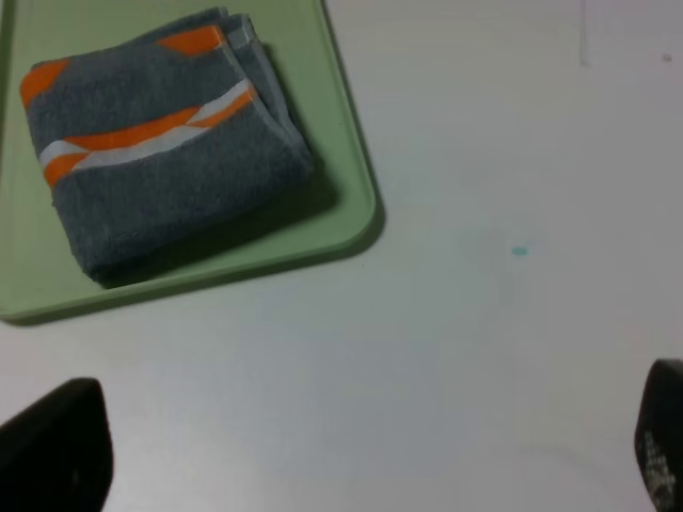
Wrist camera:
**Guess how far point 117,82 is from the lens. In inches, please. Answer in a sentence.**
From the lens, point 117,82 is about 18.1 inches away.

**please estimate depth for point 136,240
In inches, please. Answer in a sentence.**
From where the picture was taken, point 136,240 is about 15.4 inches away.

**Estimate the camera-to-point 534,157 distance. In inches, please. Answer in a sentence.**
Point 534,157 is at a depth of 17.7 inches.

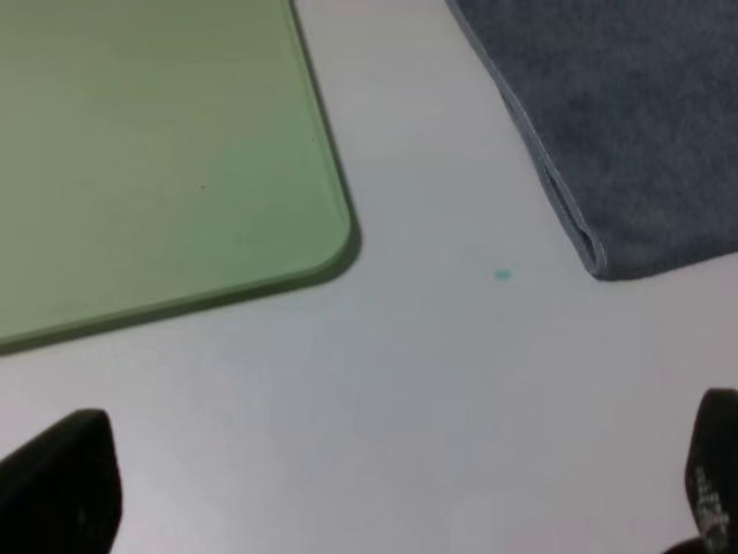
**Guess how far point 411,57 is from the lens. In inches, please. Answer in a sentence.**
From the lens, point 411,57 is about 20.5 inches away.

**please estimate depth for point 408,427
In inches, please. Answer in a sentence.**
From where the picture was taken, point 408,427 is about 14.6 inches away.

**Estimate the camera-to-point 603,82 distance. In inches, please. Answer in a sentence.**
Point 603,82 is at a depth of 19.1 inches.

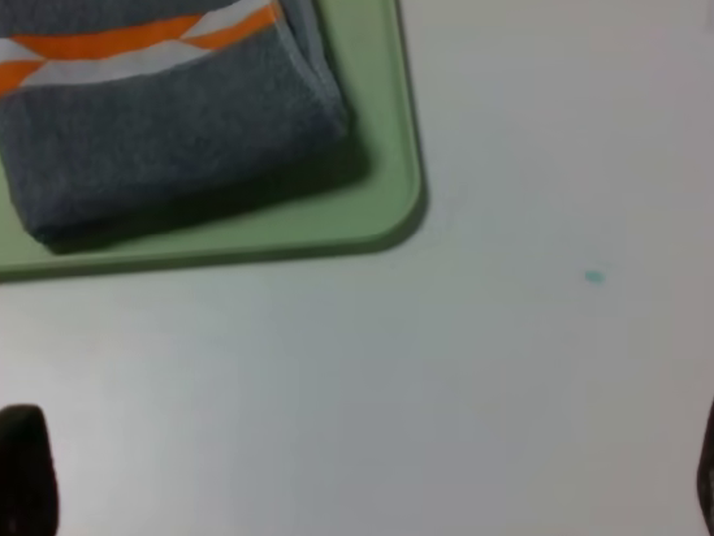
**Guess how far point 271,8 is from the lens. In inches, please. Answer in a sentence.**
From the lens, point 271,8 is about 15.2 inches away.

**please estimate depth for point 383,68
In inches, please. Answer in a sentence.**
From where the picture was taken, point 383,68 is about 16.9 inches away.

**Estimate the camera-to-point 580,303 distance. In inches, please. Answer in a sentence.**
Point 580,303 is at a depth of 15.1 inches.

